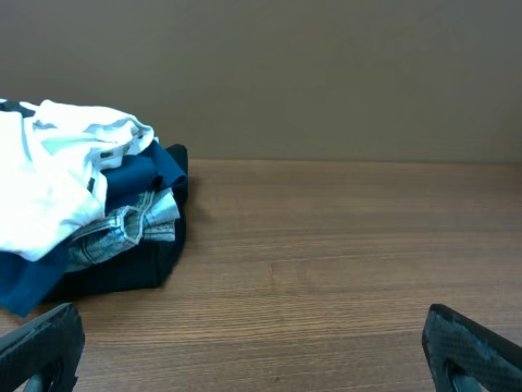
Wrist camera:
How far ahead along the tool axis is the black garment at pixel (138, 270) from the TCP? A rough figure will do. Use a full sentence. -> Measured along the approach axis, the fingertips are short of the black garment at pixel (138, 270) by 20cm.
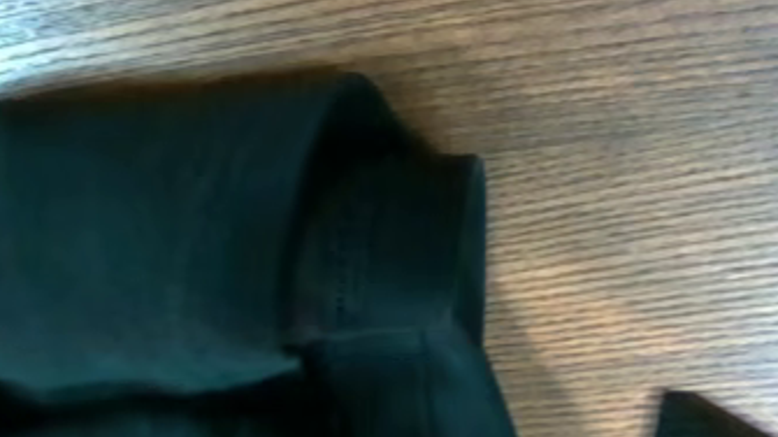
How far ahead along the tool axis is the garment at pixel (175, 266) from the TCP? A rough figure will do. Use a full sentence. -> Measured along the approach axis, the fingertips are short of the garment at pixel (175, 266) by 6cm.
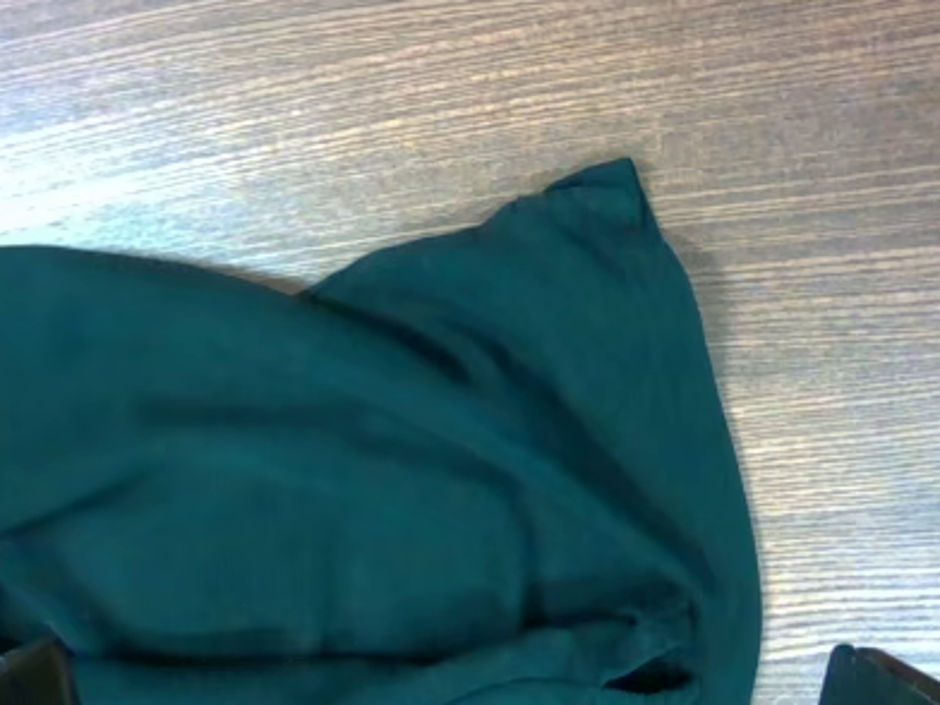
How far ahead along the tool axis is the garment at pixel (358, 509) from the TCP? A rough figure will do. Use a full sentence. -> Measured along the approach axis, the fingertips are short of the garment at pixel (358, 509) by 18cm.
